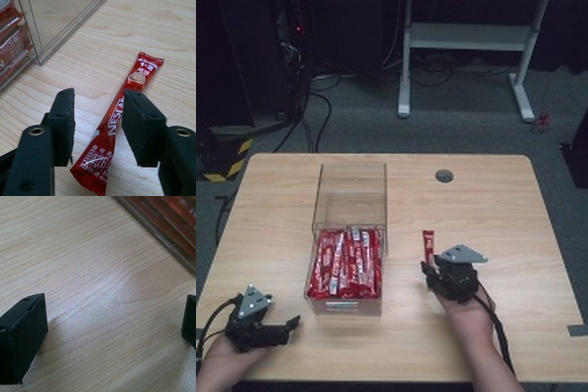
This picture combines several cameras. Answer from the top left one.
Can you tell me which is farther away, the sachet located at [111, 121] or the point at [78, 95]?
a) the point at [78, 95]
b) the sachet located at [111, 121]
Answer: a
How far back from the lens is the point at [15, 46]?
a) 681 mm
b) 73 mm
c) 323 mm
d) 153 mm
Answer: d
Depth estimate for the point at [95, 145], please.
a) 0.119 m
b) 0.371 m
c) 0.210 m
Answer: a
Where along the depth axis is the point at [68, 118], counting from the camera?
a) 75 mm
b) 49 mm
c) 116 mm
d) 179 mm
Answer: a
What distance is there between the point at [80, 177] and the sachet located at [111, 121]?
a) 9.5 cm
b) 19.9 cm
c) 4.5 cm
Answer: c
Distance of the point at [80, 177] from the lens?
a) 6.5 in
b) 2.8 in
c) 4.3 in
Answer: c
